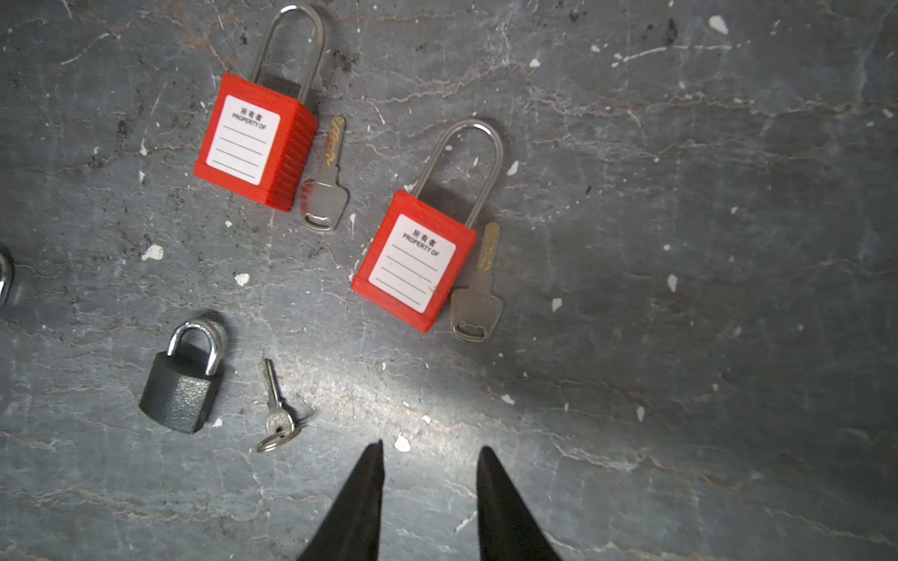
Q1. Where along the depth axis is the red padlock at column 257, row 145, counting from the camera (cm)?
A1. around 13.8 cm

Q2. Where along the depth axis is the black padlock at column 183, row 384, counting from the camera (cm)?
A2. around 15.4 cm

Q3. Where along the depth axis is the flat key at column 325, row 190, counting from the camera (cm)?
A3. around 15.4 cm

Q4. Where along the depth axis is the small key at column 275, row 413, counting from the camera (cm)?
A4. around 16.0 cm

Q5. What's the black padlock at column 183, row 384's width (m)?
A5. around 0.033 m

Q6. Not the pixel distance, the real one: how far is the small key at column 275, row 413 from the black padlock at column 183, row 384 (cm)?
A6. around 4.5 cm

